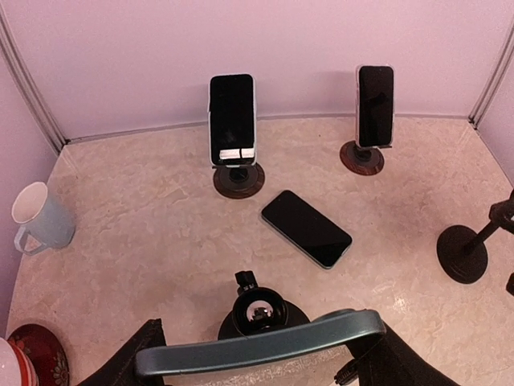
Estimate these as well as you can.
1. Range to the phone @ (x=287, y=213)?
18.2 inches from the camera.
2. Which of the stand @ (x=365, y=162) and the red saucer is at the greater distance from the camera?
The stand is farther.
3. Can u tell how long the phone @ (x=287, y=213) is
Looks like 5.6 inches.
